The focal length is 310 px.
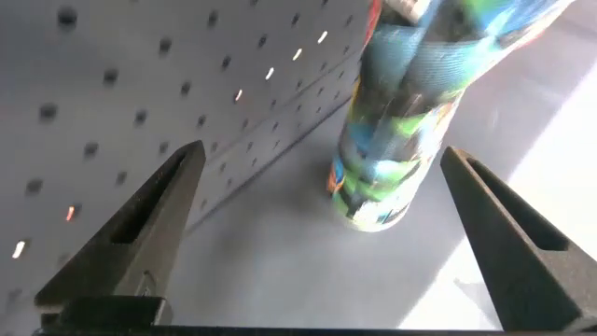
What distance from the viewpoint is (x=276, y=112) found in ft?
0.720

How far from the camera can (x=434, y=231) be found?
23.5cm

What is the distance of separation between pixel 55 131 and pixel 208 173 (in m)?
0.097

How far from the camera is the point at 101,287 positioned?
67 millimetres

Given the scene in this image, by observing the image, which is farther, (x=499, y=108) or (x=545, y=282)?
(x=499, y=108)

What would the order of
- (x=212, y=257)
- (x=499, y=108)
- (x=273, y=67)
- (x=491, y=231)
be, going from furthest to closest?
(x=499, y=108) > (x=212, y=257) > (x=273, y=67) > (x=491, y=231)

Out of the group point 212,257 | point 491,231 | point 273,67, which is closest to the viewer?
point 491,231

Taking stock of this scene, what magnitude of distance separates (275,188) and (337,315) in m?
0.105

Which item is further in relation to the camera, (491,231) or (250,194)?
(250,194)

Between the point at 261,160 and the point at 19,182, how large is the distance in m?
0.152

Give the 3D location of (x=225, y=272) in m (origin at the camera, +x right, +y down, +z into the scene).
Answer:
(-0.052, 0.071, 0.217)

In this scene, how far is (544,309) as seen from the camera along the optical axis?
74 millimetres

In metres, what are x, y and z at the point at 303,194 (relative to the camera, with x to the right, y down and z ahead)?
(0.004, 0.018, 0.248)

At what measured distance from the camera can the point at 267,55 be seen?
17.5cm

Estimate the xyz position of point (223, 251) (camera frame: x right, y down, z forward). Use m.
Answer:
(-0.055, 0.059, 0.224)

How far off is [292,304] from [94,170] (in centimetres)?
14.4

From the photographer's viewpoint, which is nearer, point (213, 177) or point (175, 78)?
point (175, 78)

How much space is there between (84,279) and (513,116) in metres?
0.350

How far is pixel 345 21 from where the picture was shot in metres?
0.210

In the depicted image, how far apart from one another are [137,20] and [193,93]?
0.045m

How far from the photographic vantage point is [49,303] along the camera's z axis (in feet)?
0.209

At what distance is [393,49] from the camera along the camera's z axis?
115 mm

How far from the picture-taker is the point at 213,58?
14.8 centimetres
